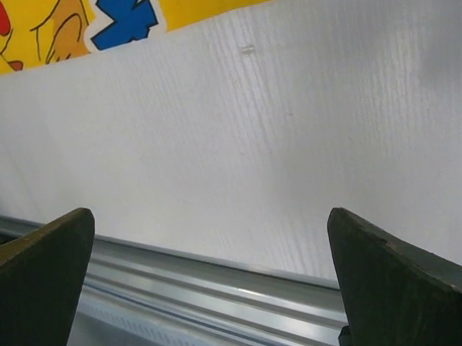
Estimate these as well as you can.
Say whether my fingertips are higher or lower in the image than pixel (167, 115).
The fingertips are lower in the image.
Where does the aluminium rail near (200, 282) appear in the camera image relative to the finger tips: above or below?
In the camera image, the aluminium rail near (200, 282) is below the finger tips.
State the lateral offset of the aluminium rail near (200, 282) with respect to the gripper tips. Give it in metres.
In the left-right direction, the aluminium rail near (200, 282) is displaced from the claw by 0.015 metres left.
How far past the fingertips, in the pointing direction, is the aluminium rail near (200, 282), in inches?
The approach depth from the fingertips to the aluminium rail near (200, 282) is about 2.9 inches.
